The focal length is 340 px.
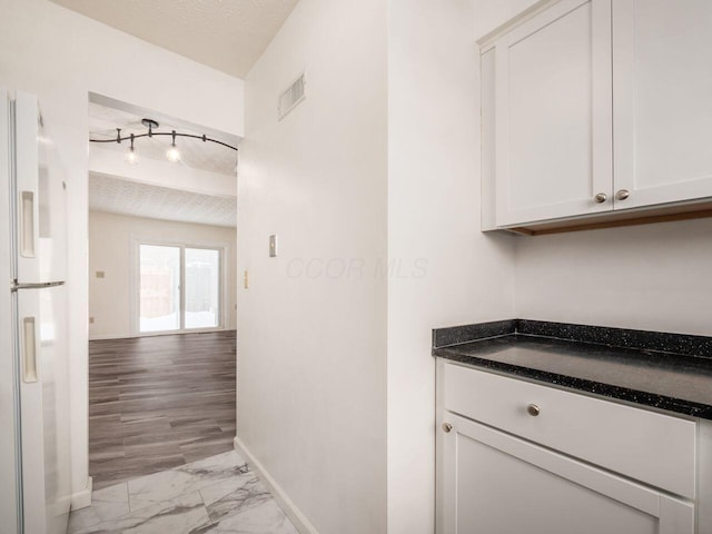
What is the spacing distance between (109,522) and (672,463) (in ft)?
7.57

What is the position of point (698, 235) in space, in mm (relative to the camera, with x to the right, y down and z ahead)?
(1207, -112, 1201)

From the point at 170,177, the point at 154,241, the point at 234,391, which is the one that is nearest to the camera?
the point at 234,391

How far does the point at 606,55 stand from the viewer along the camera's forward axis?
1151 millimetres

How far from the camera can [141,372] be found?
4395 millimetres

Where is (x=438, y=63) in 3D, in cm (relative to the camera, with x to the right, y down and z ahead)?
(32, -79, 132)

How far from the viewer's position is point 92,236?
6.75m

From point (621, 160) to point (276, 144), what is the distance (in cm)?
159

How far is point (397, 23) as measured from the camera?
3.92 ft

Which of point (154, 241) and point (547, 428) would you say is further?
point (154, 241)

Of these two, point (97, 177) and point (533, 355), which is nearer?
point (533, 355)

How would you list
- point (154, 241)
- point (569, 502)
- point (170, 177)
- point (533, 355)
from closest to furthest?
point (569, 502)
point (533, 355)
point (170, 177)
point (154, 241)

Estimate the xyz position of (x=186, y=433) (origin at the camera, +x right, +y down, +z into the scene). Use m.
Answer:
(-1.33, 1.30, 2.67)

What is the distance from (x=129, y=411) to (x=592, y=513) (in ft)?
11.6

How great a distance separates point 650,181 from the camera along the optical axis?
107cm

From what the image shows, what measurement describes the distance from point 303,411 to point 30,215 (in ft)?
4.14

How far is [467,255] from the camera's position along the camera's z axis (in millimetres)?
1445

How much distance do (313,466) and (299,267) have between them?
3.01 feet

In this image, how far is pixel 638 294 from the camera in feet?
4.36

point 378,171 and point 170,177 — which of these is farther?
point 170,177

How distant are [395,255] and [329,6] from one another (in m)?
1.17

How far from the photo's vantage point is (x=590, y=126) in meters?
1.20

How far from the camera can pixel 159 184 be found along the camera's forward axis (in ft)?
14.2
